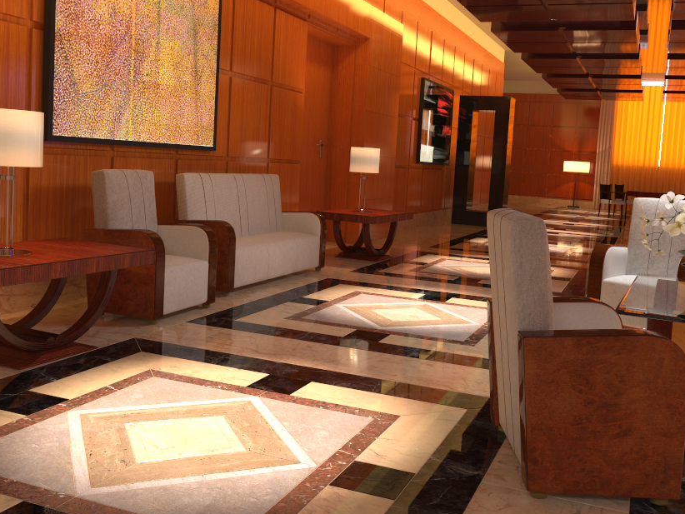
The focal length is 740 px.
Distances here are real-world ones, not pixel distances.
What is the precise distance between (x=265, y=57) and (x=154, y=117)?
1.97 m

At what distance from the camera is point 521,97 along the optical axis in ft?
81.5

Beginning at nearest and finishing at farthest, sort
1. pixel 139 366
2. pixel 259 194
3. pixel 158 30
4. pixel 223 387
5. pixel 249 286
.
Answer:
1. pixel 223 387
2. pixel 139 366
3. pixel 158 30
4. pixel 249 286
5. pixel 259 194

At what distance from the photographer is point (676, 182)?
23106mm

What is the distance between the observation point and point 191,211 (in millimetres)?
5987

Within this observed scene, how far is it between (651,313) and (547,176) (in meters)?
22.3

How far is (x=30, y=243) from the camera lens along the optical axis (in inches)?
170

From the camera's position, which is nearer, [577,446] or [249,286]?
[577,446]

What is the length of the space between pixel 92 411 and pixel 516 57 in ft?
60.8

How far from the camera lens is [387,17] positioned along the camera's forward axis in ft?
33.1

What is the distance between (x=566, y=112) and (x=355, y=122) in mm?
16535

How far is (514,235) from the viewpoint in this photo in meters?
2.50

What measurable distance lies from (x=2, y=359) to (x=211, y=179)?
2764mm

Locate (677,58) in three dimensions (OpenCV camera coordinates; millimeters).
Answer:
(6069, -3585, 13010)

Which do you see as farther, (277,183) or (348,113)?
(348,113)

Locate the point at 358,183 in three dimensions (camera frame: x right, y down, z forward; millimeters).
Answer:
(219, -984, 9863)

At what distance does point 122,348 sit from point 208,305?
3.94ft

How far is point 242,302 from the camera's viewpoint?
5.63 m

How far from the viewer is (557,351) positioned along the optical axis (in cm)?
244

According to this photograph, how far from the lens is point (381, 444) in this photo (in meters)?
2.97

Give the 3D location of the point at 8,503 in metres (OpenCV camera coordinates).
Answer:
(-1.03, 0.76, 2.36)

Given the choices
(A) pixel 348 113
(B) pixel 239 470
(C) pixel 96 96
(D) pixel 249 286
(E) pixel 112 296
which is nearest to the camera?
(B) pixel 239 470

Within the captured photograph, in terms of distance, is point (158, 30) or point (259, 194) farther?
point (259, 194)
